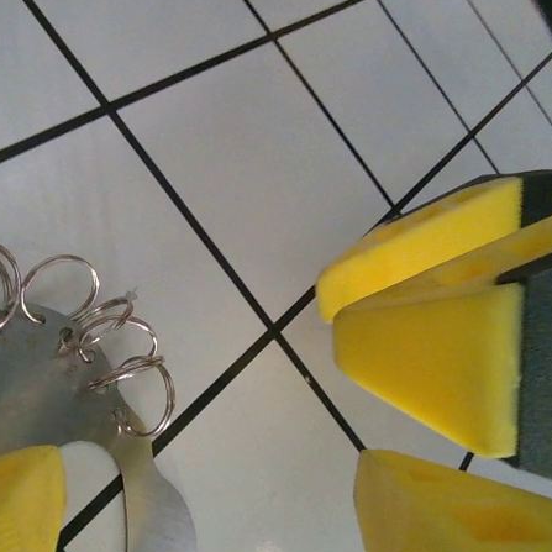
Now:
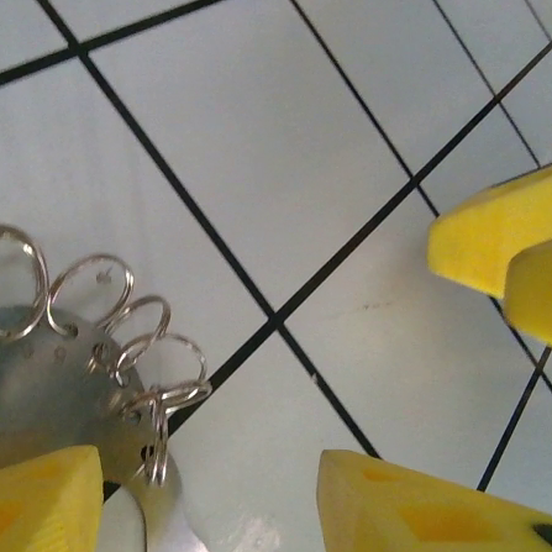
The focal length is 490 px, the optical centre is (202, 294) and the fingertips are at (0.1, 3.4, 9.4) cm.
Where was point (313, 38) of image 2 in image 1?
[302, 86]
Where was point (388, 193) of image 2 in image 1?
[371, 219]
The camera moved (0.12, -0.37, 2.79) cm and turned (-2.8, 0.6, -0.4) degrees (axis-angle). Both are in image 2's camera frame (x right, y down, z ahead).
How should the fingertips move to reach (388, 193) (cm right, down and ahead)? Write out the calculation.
In image 1: (371, 219)
Lens distortion: small
Without the rotation = (371, 219) rotated by (2.8, -0.6, 0.4) degrees = (367, 196)
Disparity in x = 367 - 388 = -21 px
Pixels from centre = 367 - 202 = 165 px
Depth = (focal length × move right - pixels from centre × move ahead) / disparity = (490 × 0.12 - 165 × 2.79) / (-21) = (58.8 - 460.35) / (-21) = -401.55 / (-21) = 19.1 cm
Right of the camera = (x - centre x) × depth / focal length = (388 - 202) × 19.1 / 490 = 7.3 cm
Down from the camera = (y - centre y) × depth / focal length = (193 - 294) × 19.1 / 490 = -3.9 cm
Offset = (right, down, depth) - fingertips = (7.3, -3.9, 19.1) - (0.1, 3.4, 9.4) = (7.2, -7.3, 9.7) cm
Between the fingers? no
